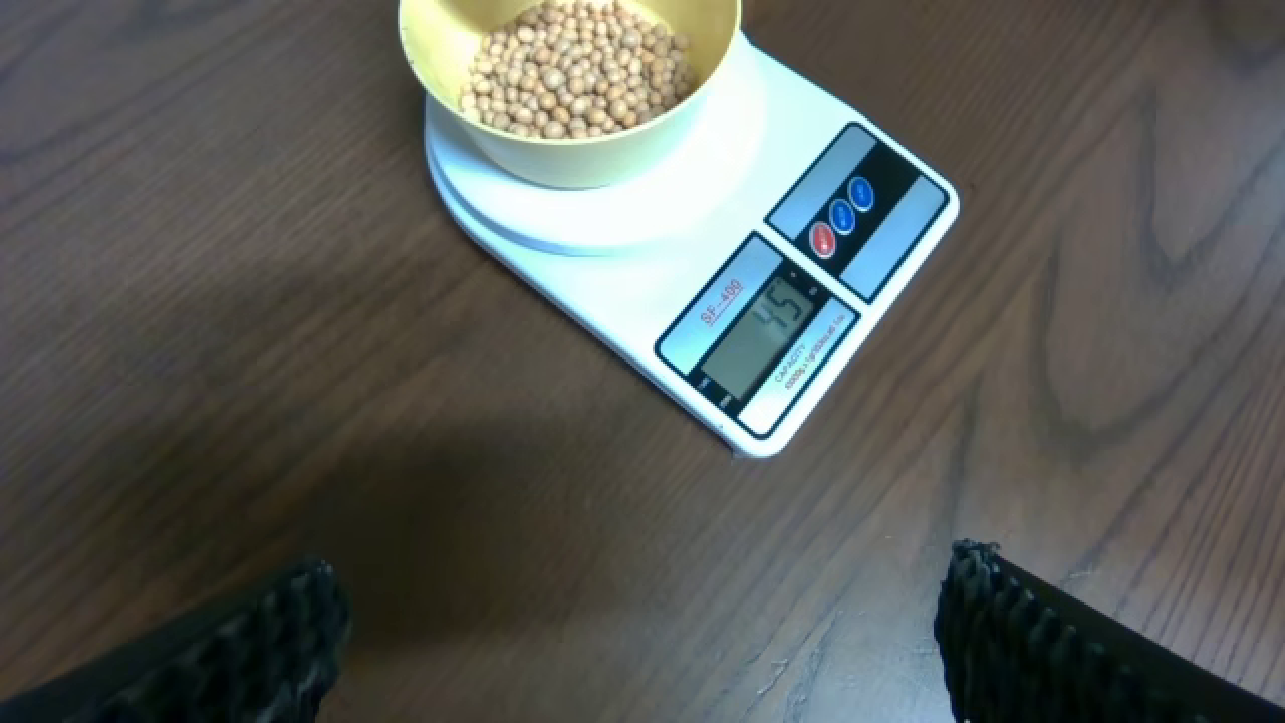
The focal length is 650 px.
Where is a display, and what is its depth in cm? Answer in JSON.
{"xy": [778, 312], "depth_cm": 25.6}
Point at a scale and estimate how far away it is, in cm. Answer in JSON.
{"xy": [733, 262], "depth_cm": 26.0}
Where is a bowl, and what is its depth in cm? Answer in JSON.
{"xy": [609, 167], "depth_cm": 23.0}
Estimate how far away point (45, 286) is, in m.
0.28
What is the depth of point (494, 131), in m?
0.21
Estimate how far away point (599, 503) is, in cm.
24.8
